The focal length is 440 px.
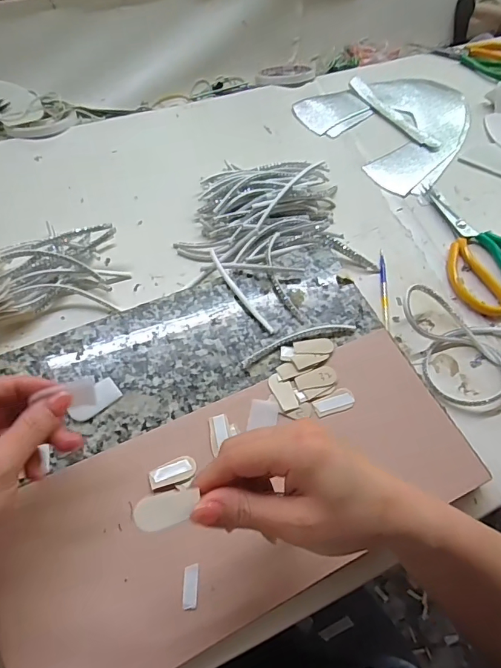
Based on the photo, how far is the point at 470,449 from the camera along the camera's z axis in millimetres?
383

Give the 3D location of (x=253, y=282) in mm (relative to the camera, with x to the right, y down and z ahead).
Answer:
(3, -53, 450)

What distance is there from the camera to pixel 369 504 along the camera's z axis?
23.4cm

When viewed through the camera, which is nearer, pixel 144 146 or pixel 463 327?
pixel 463 327

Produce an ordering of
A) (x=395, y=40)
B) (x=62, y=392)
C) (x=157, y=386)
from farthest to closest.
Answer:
(x=395, y=40) → (x=157, y=386) → (x=62, y=392)

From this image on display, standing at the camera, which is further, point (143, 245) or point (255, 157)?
point (255, 157)

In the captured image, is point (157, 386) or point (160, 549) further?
point (157, 386)

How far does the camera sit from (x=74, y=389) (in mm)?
310

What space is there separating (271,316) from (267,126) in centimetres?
31.4

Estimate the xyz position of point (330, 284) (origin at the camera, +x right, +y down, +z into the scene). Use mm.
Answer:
(82, -51, 456)

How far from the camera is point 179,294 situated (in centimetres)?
43.8

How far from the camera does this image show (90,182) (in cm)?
53.4

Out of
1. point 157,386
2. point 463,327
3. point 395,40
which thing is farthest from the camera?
point 395,40

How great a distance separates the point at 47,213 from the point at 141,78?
0.912 ft

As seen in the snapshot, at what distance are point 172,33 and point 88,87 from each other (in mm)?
141

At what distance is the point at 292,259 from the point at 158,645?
35.2 centimetres

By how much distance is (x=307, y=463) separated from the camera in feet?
0.773

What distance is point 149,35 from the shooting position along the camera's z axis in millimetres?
616

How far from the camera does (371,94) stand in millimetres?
648

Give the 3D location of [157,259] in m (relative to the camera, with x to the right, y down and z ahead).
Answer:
(-0.102, -0.082, 0.489)

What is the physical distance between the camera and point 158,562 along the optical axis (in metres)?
0.323

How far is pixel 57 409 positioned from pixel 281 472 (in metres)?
0.159

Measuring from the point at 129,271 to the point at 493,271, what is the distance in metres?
0.407
